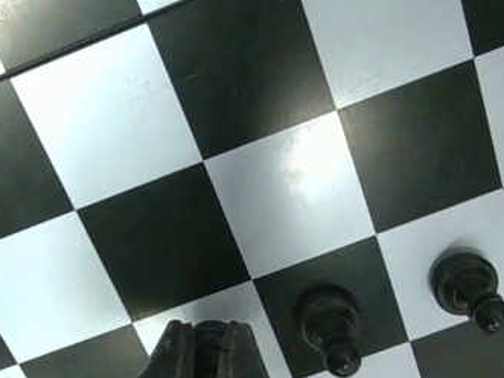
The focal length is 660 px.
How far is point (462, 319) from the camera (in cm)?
16.7
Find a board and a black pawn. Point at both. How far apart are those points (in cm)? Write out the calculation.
Board: at (51, 121), depth: about 14.2 cm
Black pawn: at (463, 273), depth: about 15.5 cm
Gap across the image: about 10.0 cm
Depth gap = 15.5 - 14.2 = 1.3 cm
Straight-line distance = sqrt(gap across the image^2 + depth gap^2) = sqrt(10.0^2 + 1.3^2) = 10.1 cm
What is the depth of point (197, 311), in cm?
16.2
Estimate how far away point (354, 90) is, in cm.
14.3
